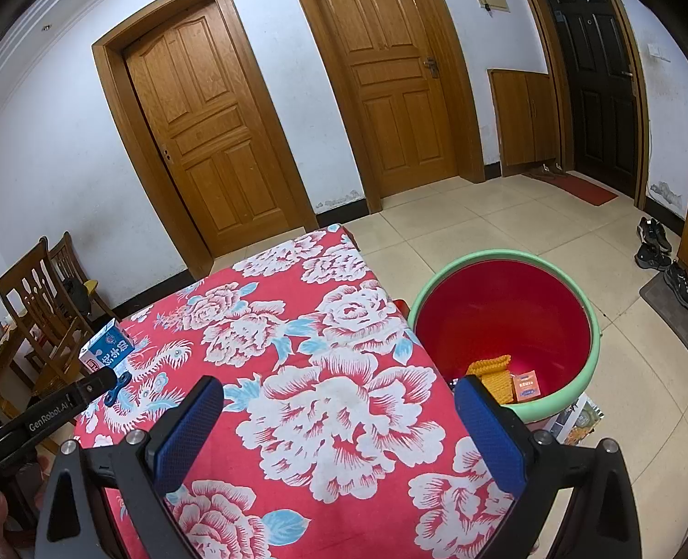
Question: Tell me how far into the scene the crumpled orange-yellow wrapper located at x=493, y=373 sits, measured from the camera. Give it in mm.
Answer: 425 mm

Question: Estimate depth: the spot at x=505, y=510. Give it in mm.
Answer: 113 mm

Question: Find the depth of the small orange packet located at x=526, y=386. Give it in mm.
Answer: 378 mm

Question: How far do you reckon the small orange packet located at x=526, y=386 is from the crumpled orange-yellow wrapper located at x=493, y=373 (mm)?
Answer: 67 mm

